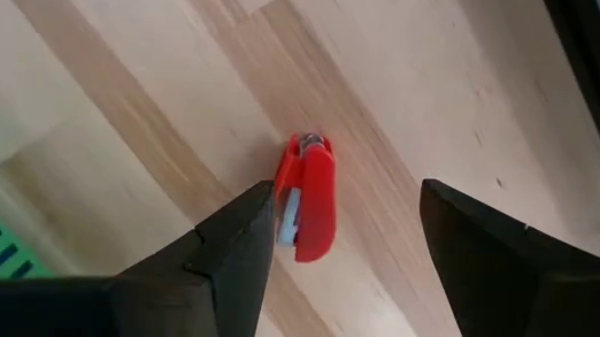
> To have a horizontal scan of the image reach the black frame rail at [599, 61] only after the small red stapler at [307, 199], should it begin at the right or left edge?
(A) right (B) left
B
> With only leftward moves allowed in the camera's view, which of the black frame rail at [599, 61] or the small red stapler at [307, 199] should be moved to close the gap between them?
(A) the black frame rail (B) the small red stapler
A
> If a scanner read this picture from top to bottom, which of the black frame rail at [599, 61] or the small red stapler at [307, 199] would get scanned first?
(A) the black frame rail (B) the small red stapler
A
